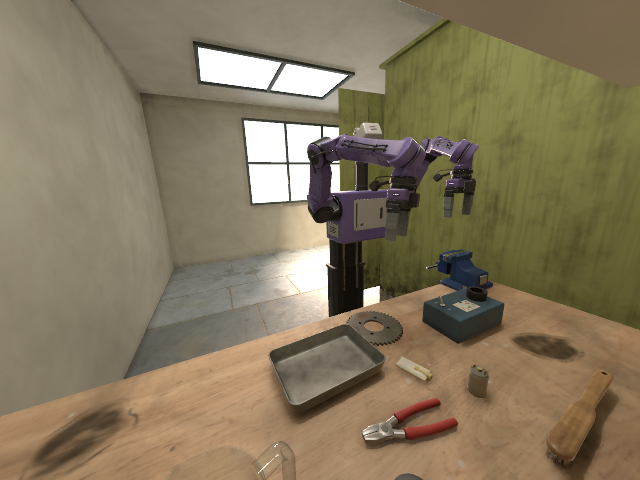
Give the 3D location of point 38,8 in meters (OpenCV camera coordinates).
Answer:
(-1.603, -1.318, 1.299)

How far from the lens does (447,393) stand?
473mm

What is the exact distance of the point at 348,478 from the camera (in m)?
0.343

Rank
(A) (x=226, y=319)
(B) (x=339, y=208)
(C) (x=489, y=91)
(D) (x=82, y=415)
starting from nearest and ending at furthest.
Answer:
(D) (x=82, y=415) < (B) (x=339, y=208) < (C) (x=489, y=91) < (A) (x=226, y=319)

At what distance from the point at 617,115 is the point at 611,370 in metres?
1.058

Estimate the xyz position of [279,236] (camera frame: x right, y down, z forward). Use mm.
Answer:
(-819, -71, 4613)

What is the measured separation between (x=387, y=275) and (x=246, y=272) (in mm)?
2255

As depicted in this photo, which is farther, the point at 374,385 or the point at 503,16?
the point at 374,385

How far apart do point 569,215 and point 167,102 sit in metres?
4.657

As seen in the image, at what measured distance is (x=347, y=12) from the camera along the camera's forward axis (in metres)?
1.906

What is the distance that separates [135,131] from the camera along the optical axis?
2.828 meters

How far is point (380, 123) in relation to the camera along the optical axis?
2.149 metres

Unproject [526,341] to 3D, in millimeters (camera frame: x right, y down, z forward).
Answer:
(555, 273, 613)

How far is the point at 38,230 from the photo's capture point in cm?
106.4

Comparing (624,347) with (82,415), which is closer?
(82,415)

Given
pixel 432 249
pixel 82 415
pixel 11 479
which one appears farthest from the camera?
pixel 432 249

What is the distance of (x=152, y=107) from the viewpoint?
11.121 feet

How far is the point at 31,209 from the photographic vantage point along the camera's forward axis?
1.041 m

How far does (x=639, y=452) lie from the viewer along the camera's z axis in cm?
36.1

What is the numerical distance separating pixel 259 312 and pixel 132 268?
4.099 feet

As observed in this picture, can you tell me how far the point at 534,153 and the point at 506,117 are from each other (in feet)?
0.851

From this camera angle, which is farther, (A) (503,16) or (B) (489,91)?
(B) (489,91)

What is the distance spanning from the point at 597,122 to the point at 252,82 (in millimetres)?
3411
